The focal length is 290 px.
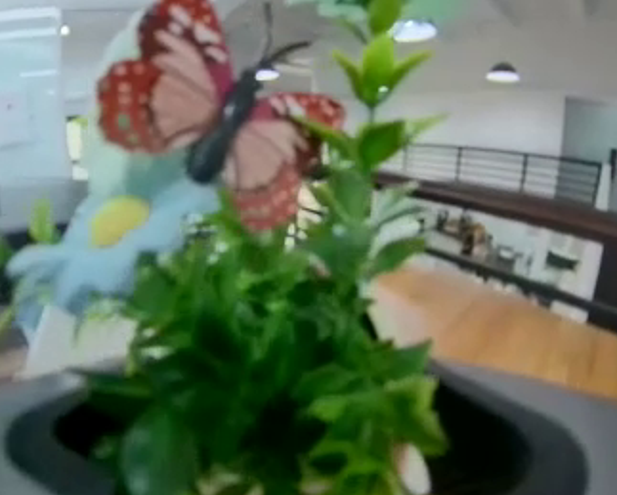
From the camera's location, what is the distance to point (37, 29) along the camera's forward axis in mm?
1376

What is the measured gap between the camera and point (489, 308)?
0.62 metres

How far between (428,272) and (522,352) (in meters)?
0.33

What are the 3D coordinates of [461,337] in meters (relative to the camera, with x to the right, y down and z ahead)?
(0.303, 0.180, 0.537)

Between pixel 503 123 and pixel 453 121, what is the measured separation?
118.0 centimetres

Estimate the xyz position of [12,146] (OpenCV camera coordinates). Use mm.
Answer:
(-2438, -800, 1572)

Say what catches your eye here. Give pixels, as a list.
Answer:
- flowers (272, 373)
- red butterfly (216, 113)

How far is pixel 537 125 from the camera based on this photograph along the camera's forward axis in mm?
4852

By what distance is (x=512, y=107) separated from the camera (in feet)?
16.80

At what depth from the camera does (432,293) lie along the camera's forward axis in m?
0.69

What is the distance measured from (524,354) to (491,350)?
65mm

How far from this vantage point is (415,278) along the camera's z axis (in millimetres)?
758

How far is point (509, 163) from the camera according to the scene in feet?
18.26

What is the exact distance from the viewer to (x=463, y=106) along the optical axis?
591.6 centimetres
